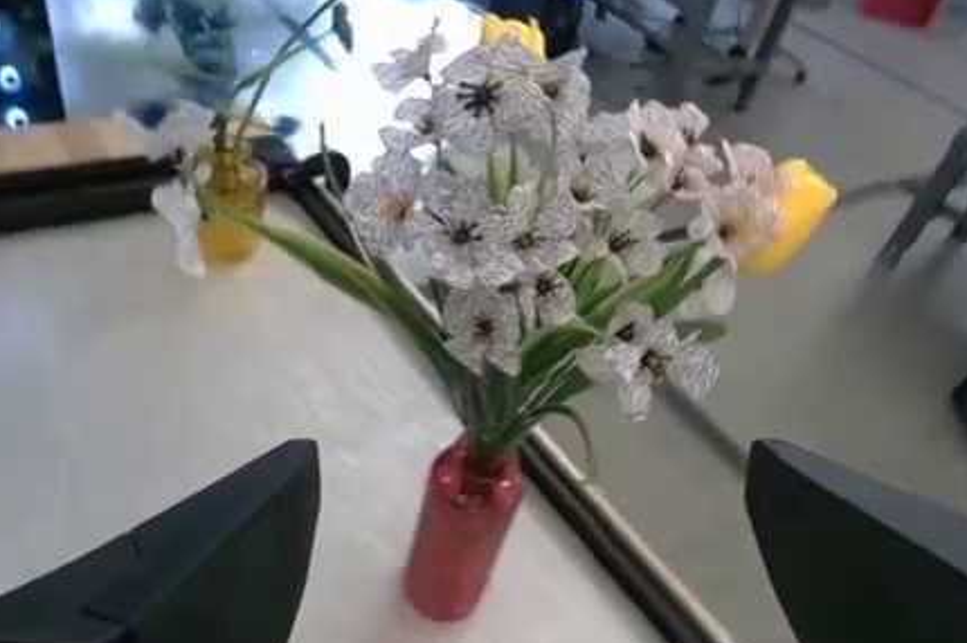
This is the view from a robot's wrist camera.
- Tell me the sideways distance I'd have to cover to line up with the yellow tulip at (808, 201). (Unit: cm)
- About 10.8 cm right, I think.
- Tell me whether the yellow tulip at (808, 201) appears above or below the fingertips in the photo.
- The yellow tulip at (808, 201) appears above the fingertips in the photo.
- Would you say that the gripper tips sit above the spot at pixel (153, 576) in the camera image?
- Yes.
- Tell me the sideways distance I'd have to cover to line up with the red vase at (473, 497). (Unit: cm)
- About 1.7 cm left, I think.
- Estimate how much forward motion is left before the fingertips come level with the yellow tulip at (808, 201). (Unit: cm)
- That'd be 17.2 cm.
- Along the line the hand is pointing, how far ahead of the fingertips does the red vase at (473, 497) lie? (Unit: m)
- Something like 0.237 m.
